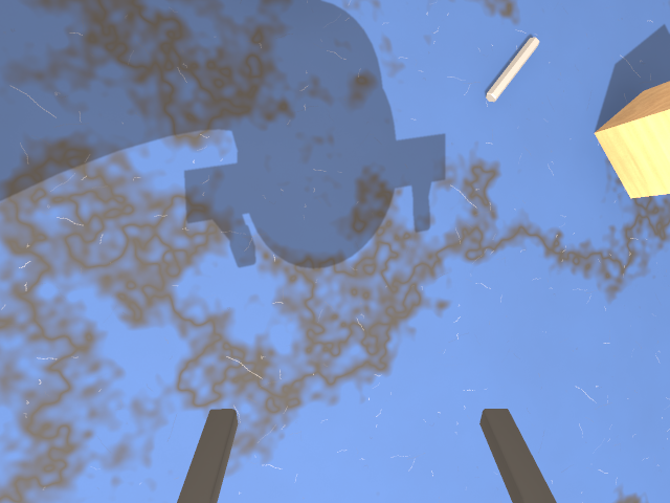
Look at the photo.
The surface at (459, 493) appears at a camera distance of 0.25 m.
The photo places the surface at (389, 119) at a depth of 0.23 m.
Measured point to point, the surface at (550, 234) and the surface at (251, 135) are 0.21 m apart.
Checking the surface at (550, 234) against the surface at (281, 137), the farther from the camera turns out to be the surface at (550, 234).
